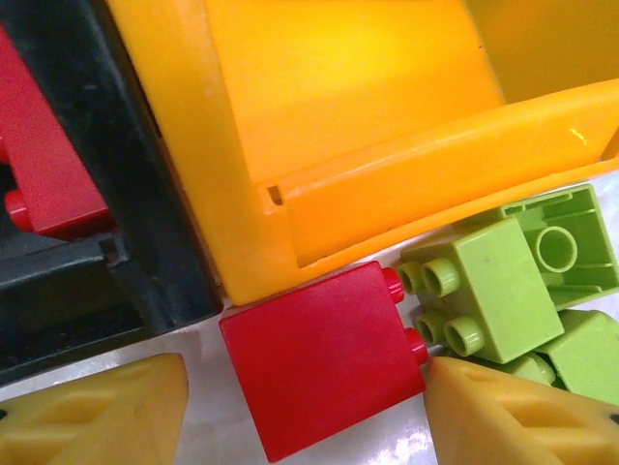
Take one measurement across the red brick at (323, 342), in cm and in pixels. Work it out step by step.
Actual size ≈ 3.2 cm
Edge pixels: (302, 288), (355, 424)
Size in the image = sqrt((355 - 302)^2 + (424 - 288)^2) = 146 px
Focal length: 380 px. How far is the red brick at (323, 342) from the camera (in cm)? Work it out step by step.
Depth = focal length * actual size / size in the image = 380 * 3.2 / 146 = 8.3 cm
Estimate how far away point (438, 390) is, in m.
0.086
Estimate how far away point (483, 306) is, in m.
0.090
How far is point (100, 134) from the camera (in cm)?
4.8
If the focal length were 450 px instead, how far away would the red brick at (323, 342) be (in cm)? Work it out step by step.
Depth = focal length * actual size / size in the image = 450 * 3.2 / 146 = 9.9 cm
